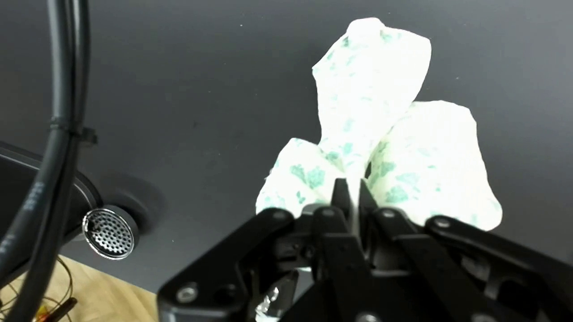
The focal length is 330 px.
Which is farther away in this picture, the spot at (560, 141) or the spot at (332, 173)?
The spot at (560, 141)

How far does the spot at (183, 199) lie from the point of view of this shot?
51.0 cm

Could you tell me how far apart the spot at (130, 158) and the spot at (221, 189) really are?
14.8 cm

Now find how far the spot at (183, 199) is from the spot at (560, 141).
50.6 cm

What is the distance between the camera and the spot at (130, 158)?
50.2 cm

